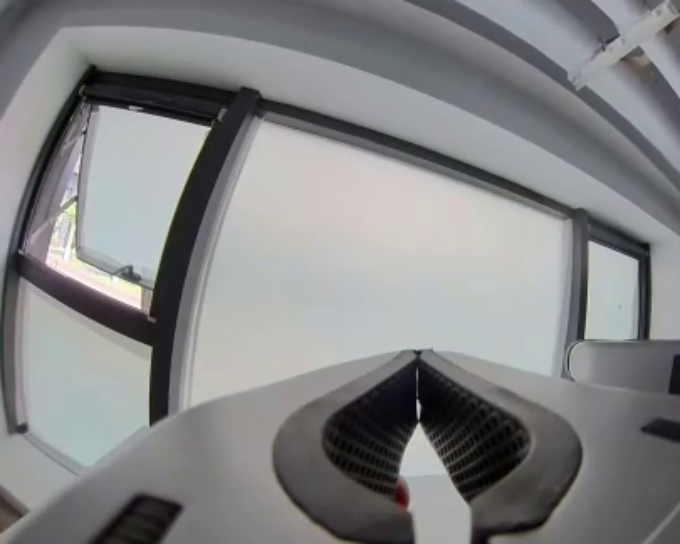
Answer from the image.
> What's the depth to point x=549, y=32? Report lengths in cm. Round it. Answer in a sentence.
Point x=549, y=32 is at a depth of 34cm.
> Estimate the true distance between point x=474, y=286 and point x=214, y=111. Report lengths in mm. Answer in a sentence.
The direct distance between point x=474, y=286 and point x=214, y=111 works out to 1196mm.
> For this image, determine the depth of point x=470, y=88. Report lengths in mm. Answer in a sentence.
Point x=470, y=88 lies at roughly 585mm from the camera.
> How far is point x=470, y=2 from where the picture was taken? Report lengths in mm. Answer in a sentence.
Point x=470, y=2 lies at roughly 373mm from the camera.
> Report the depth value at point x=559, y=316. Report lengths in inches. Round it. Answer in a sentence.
From where the picture was taken, point x=559, y=316 is about 38in away.
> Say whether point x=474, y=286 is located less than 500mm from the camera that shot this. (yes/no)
No
